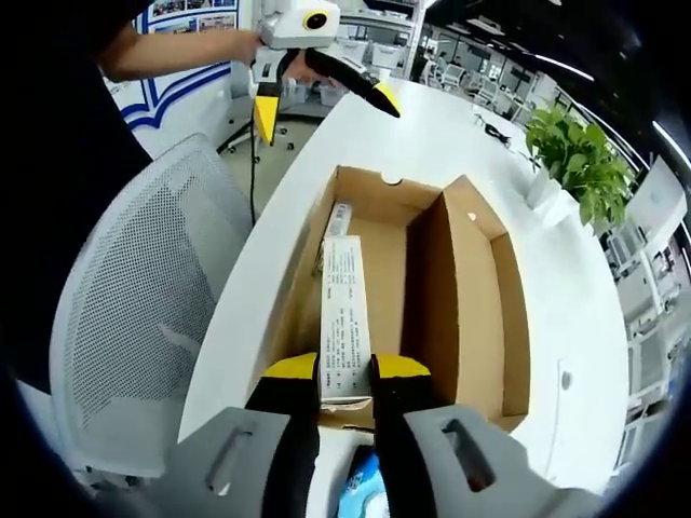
Along the camera's viewing axis, the box at pixel 377,237 is 0.340 meters out.
The printed white packet at pixel 346,313 lies at roughly 0.130 meters from the camera.
Looking at the surface at 499,191 and the surface at 163,257, what sits nearer the lens is the surface at 163,257.
In this image, the depth of the surface at 418,334 is roughly 0.250 meters.
distance from the box at pixel 377,237 to the printed white packet at pixel 346,313 is roughly 0.223 meters
From the lens, the surface at 416,120 is about 0.666 meters away.
The distance between the lens and the surface at 431,349 is 0.212 meters.
In the real scene, the surface at 431,349 and the surface at 418,334 are separated by 0.039 meters, point to point.
